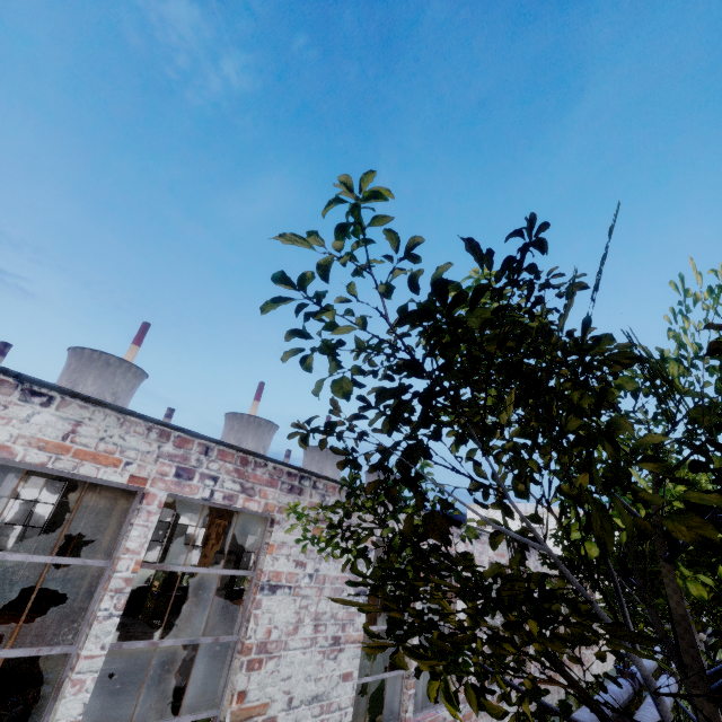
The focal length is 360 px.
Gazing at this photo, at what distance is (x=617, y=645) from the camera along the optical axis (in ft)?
5.03

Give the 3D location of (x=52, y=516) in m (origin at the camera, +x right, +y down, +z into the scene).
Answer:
(-10.89, 5.48, 12.74)

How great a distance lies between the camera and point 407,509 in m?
4.36

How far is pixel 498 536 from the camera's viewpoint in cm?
276

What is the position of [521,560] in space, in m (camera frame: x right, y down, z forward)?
(1.17, 1.45, 2.63)

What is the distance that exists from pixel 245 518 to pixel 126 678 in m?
5.91

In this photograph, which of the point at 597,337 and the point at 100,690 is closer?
the point at 597,337

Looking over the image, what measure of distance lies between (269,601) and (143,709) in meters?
6.01

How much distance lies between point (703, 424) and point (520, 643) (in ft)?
10.7

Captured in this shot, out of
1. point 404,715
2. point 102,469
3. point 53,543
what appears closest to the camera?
point 102,469

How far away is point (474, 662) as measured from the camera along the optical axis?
2404mm

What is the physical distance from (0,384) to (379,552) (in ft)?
36.6

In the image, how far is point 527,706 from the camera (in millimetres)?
2279

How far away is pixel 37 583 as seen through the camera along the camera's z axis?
1218 cm

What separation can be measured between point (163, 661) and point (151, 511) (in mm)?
9836

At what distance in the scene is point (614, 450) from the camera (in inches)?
60.6

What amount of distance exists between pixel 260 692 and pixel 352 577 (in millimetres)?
2135

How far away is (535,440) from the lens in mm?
2453

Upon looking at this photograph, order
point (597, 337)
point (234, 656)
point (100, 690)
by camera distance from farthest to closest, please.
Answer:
point (100, 690) → point (234, 656) → point (597, 337)

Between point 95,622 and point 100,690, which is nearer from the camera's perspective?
point 95,622

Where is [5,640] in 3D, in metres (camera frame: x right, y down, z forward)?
(-9.44, 7.41, 9.58)

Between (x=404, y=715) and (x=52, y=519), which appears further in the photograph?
(x=52, y=519)

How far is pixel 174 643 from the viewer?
14.2 ft
